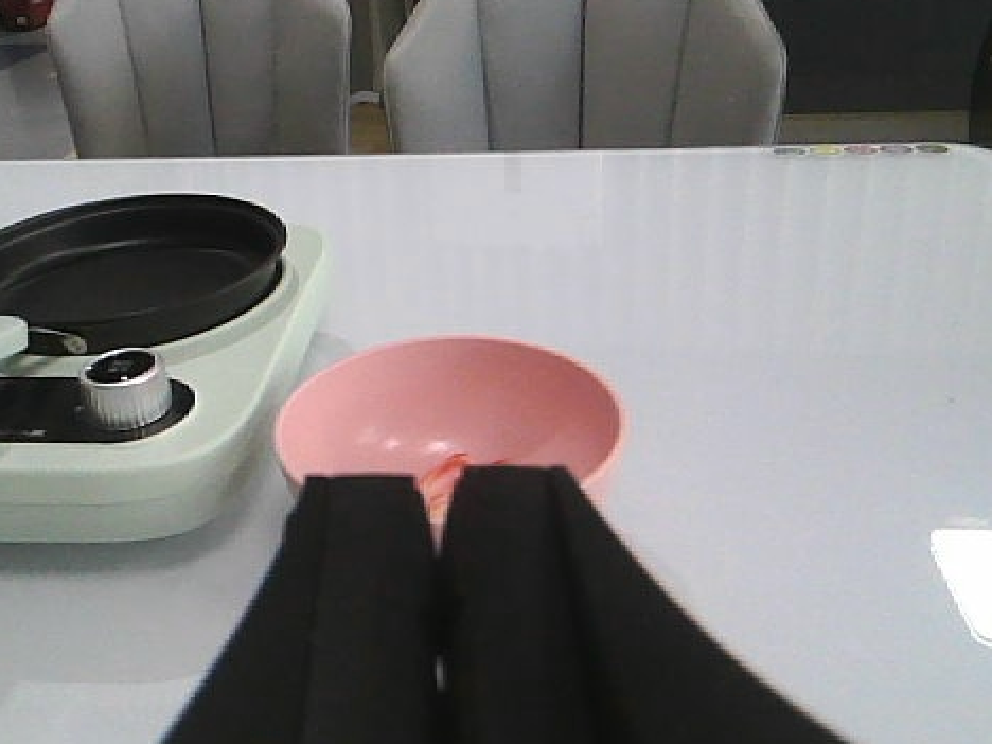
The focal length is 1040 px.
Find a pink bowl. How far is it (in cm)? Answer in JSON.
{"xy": [408, 405], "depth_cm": 44.5}
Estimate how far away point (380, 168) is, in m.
0.895
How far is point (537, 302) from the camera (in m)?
0.627
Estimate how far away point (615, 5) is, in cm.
131.6
